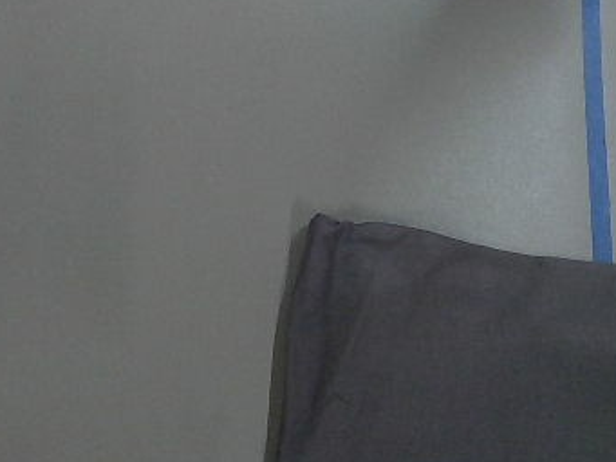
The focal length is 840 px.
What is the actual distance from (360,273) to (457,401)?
70mm

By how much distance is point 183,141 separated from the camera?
1.257ft

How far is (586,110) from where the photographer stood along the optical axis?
424mm

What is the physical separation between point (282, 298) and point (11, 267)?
0.379 feet

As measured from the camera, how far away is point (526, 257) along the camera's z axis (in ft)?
1.291

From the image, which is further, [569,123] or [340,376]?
[569,123]

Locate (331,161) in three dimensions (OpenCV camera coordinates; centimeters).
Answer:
(1.1, -3.3, 39.2)

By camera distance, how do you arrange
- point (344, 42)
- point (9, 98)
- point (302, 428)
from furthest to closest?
point (344, 42) → point (9, 98) → point (302, 428)

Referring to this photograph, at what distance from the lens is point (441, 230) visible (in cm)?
39.1

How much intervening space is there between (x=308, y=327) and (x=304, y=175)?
0.071 meters

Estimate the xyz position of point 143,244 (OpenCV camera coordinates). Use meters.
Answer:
(-0.072, 0.006, 0.365)

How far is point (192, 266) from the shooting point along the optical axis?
0.366m

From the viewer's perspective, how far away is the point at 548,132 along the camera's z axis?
1.368 ft

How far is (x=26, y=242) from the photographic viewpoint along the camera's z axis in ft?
1.170

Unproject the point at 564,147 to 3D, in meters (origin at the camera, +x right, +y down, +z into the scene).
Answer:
(0.126, -0.041, 0.416)

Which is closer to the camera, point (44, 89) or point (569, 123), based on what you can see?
point (44, 89)

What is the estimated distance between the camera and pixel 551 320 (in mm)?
385

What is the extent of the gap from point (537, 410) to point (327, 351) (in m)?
0.096

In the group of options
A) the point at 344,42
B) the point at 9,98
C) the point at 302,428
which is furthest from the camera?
the point at 344,42

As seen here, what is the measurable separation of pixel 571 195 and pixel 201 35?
0.194 m

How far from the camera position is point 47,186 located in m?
0.366

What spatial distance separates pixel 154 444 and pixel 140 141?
134 millimetres

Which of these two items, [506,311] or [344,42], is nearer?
[506,311]
